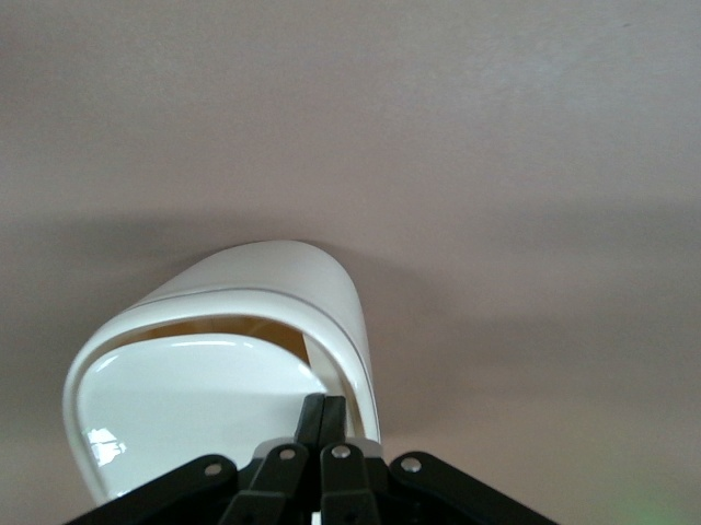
How far does the spot at (289, 393) lie from the point of view of this shot? Tell me briefly.
=> 16.0 centimeters, roughly.
What distance is the cream-white trash can at (236, 362) from the camera at? Tell me briefly.
=> 15.7 centimeters from the camera.
I'd like to know how much farther the spot at (415, 376) is than the spot at (200, 93) from where the camera is. Tell me briefly.
=> About 5.7 centimeters further away.
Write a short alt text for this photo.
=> A black gripper in front of a rounded white container with a glossy lid, on a plain pale surface.
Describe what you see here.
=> A white, rounded container with a shiny oval lid sits on a plain beige-grey surface, with black gripper parts overlapping it at the bottom of the view.
How far apart, point to point, are the cream-white trash can at (236, 362) and the spot at (415, 376)? Tell me briefly.
=> Roughly 18.9 centimeters.
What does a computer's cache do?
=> It keeps recently or often used data close at hand so it can be fetched more quickly.
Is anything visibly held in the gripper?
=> Nothing that can be seen
